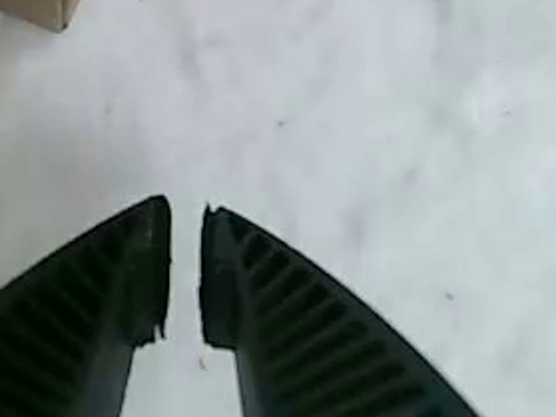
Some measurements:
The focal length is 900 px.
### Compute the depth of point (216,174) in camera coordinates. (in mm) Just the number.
178

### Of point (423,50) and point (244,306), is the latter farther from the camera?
No

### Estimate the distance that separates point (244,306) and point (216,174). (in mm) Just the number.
68

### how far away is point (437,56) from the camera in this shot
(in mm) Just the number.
194

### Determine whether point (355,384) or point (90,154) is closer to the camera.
point (355,384)

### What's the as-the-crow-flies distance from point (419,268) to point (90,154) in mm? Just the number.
69

